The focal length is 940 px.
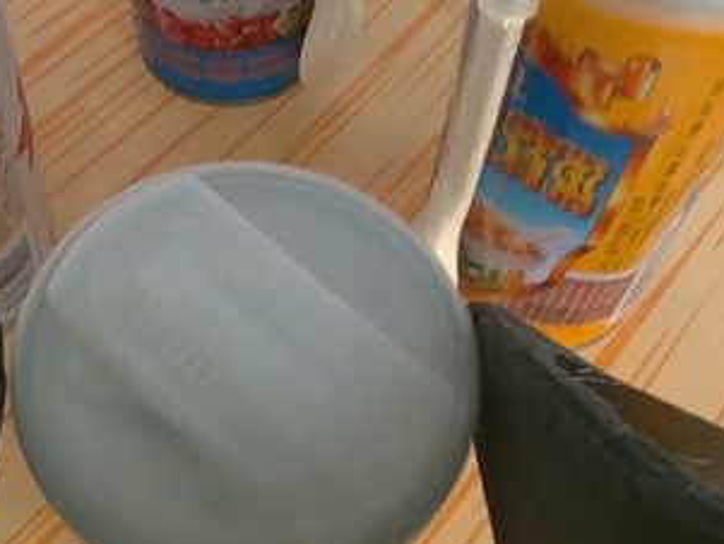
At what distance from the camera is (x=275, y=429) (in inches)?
4.99

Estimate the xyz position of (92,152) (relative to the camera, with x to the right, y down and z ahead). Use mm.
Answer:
(-86, -38, 289)

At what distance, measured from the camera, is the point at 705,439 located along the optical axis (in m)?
0.10

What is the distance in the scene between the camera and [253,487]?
0.12 meters

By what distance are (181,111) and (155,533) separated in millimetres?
204

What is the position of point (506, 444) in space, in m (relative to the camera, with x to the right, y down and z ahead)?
(0.019, 0.023, 0.129)

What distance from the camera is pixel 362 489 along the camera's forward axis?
0.411 ft

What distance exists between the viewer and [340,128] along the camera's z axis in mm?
304

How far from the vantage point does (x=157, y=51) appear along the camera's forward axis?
0.29 meters

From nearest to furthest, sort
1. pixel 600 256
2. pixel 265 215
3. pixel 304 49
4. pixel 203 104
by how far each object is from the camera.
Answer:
pixel 265 215 < pixel 600 256 < pixel 304 49 < pixel 203 104

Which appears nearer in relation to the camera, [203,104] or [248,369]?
[248,369]

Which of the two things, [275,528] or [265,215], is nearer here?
[275,528]

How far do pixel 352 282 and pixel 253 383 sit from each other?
22mm

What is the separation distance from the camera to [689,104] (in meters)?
0.17

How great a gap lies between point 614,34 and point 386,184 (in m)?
0.14

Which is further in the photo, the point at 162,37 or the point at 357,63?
the point at 357,63

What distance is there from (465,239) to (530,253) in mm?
18

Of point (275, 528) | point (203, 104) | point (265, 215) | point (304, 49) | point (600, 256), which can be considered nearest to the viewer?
point (275, 528)

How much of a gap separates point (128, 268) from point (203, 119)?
17.5 cm

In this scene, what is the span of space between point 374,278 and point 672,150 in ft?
0.25

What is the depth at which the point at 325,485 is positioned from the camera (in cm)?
12.5

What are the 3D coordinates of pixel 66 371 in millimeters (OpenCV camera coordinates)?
(-41, 14, 127)

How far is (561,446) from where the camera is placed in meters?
0.11
